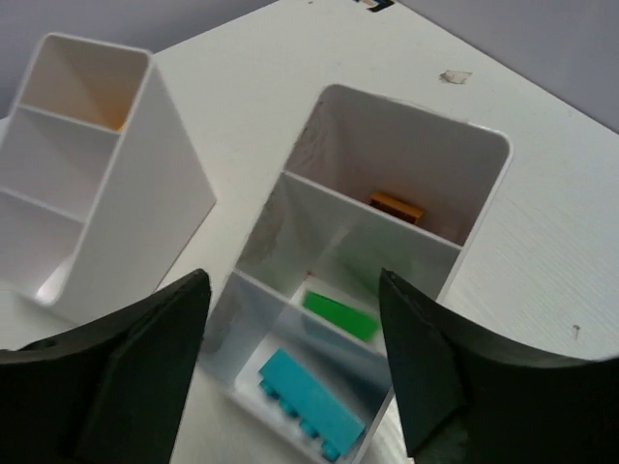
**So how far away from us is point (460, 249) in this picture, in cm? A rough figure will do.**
Point (460, 249) sits about 15 cm away.

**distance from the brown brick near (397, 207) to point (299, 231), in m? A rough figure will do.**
It's about 0.06 m.

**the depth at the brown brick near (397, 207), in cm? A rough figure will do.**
It's roughly 22 cm from the lens.

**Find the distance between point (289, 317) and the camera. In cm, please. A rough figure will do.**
Looks like 20 cm.

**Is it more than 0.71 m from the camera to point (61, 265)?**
No

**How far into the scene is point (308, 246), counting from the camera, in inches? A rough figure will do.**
Estimated at 10 in.

